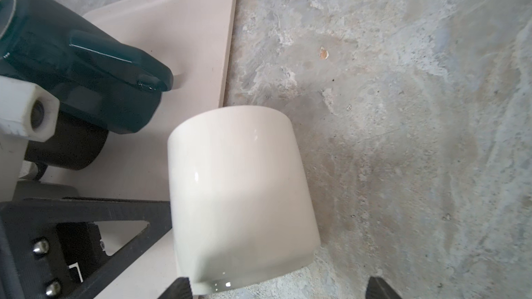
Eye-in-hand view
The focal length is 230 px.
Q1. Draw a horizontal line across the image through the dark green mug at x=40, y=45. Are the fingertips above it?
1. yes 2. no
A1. 2

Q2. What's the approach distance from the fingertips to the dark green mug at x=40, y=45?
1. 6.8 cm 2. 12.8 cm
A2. 2

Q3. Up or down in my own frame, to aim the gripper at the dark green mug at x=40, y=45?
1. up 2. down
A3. 1

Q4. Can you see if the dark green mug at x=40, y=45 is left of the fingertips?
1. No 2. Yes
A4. 2

